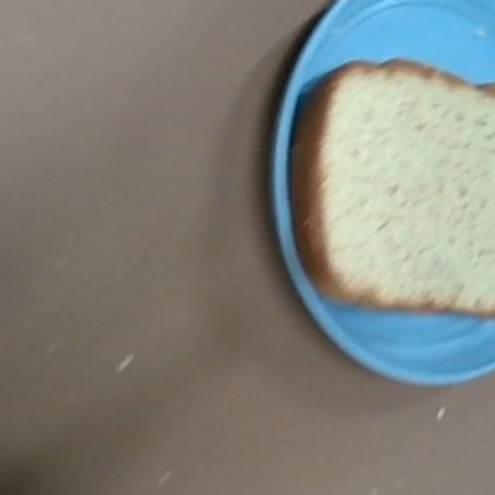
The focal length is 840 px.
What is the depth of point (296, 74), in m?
0.350
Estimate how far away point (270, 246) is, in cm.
38.0
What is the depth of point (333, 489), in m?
0.408
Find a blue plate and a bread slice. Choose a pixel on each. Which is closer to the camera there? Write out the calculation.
Blue plate: pixel (457, 9), depth ≈ 40.0 cm
Bread slice: pixel (407, 163), depth ≈ 36.3 cm
Depths: 36.3 < 40.0
Closer: bread slice
